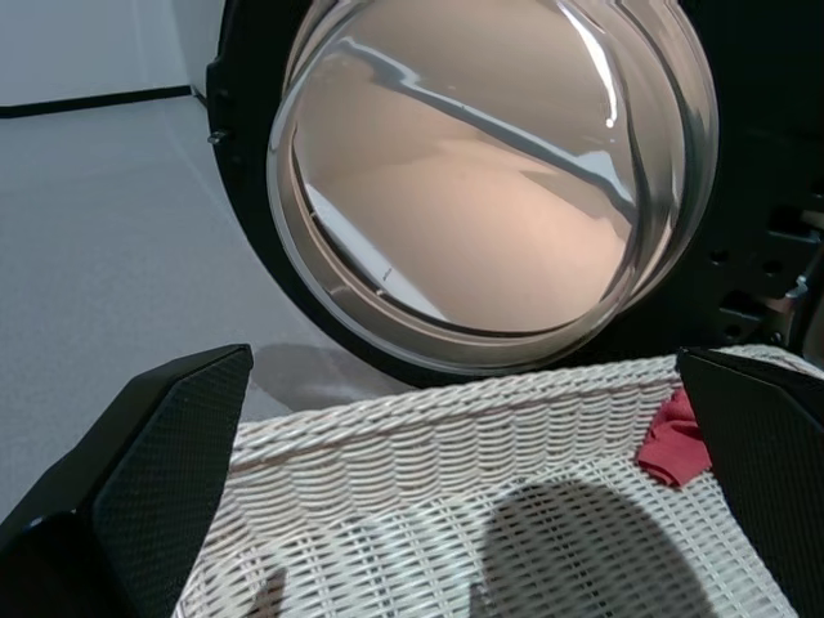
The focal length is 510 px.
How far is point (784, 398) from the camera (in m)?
0.080
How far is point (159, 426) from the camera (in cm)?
7.5
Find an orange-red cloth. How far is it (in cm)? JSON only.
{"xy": [674, 456], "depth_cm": 31.1}
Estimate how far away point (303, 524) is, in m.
0.258
